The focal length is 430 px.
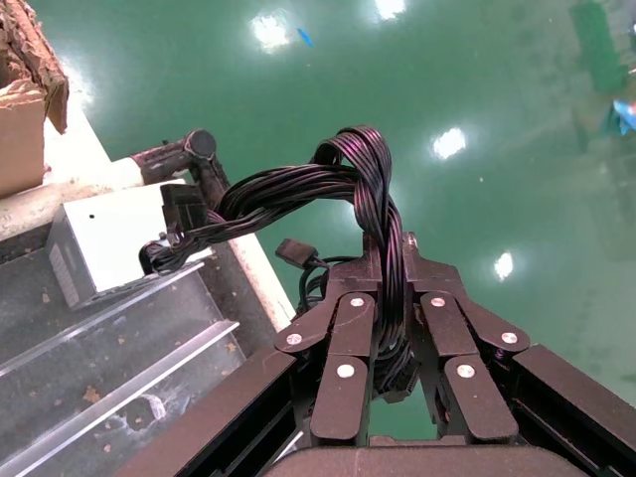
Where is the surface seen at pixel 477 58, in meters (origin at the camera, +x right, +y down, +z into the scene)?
(0.870, -0.984, 2.290)

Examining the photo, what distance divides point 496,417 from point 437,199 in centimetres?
197.0

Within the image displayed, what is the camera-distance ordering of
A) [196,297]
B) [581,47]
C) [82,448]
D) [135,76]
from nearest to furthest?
[82,448] < [196,297] < [135,76] < [581,47]

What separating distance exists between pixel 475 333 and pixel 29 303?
40.1 cm

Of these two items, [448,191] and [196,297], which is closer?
[196,297]

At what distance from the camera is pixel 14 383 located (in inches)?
14.64

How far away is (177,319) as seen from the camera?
17.80 inches

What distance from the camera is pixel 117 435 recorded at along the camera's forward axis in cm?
40.3

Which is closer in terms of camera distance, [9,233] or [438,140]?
[9,233]

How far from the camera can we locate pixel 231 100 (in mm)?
1386

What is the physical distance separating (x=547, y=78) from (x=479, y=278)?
1.649m

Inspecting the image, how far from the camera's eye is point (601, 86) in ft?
11.342

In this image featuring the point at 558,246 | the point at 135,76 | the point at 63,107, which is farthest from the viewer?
the point at 558,246

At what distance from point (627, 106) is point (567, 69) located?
1328mm

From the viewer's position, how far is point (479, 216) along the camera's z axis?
2152 millimetres

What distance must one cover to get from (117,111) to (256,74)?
1.520ft

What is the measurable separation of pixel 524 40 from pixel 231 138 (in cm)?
225.2

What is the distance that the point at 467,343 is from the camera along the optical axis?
0.094m

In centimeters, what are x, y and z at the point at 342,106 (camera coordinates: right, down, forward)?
(9.6, -50.4, 166.3)

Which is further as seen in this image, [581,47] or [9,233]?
[581,47]

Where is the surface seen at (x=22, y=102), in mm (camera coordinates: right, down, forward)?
(-168, -77, 264)

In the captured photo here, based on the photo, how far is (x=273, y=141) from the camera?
1.462 metres

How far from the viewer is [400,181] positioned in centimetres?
182.3
